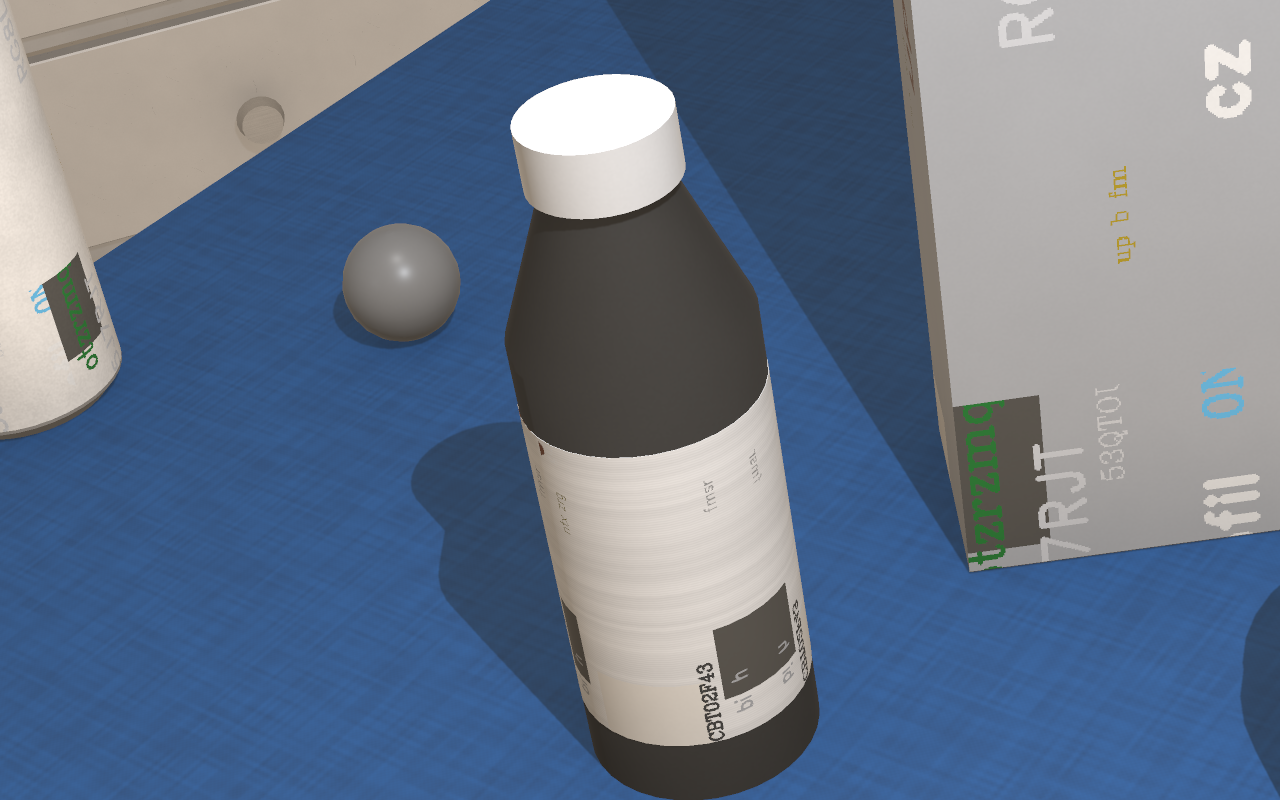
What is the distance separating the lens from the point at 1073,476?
54.6 centimetres

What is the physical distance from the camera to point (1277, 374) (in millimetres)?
532

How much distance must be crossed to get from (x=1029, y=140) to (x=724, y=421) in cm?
8.8

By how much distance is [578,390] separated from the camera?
46.0 cm

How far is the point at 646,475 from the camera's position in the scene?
0.468 metres

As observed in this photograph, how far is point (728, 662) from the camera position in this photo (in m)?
0.496

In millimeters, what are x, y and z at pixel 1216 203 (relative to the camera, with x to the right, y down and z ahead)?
(116, -40, 509)

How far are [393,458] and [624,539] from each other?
167mm

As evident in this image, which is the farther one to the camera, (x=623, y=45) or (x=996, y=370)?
(x=623, y=45)

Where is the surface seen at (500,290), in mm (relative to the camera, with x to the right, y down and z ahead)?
(-38, -30, 692)

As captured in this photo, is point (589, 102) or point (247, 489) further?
point (247, 489)

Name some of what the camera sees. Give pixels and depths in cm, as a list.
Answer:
- ball (401, 282): 65.7 cm

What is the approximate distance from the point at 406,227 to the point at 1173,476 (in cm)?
22.3

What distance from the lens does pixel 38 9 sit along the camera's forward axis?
1408 millimetres

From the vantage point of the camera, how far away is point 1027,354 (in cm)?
52.8

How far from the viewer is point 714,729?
50.4cm

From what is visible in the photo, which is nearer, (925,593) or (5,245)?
(925,593)

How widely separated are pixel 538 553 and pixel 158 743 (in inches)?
3.85
